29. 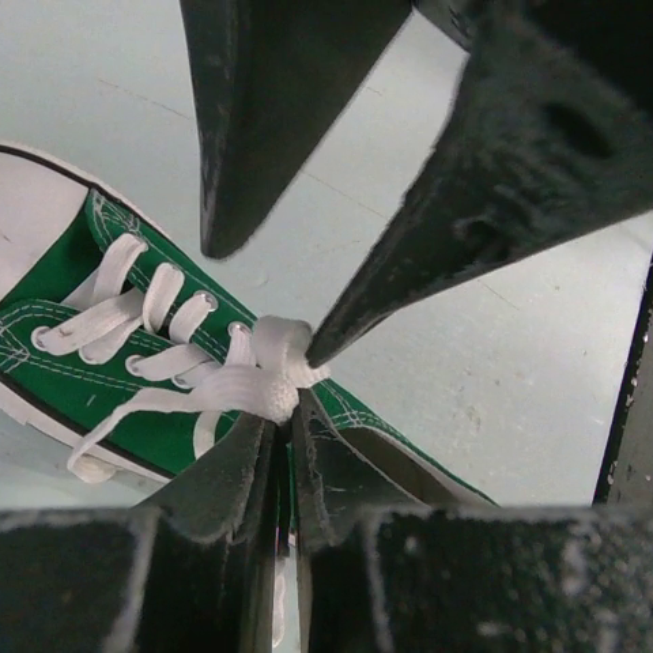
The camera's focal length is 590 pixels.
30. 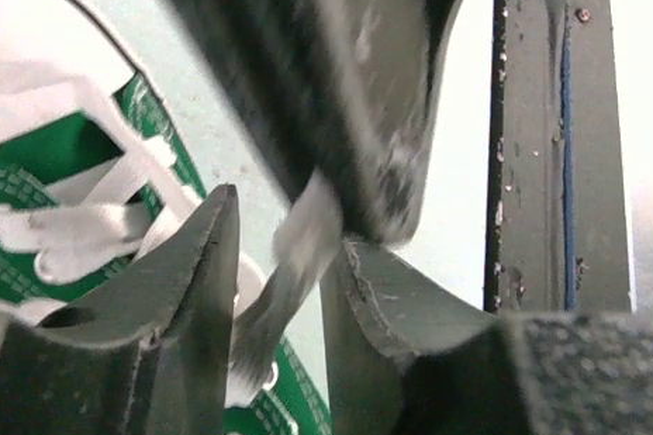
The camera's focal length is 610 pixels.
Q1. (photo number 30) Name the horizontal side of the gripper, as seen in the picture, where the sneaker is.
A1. Left.

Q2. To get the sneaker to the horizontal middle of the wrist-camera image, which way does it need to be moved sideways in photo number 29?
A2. Right.

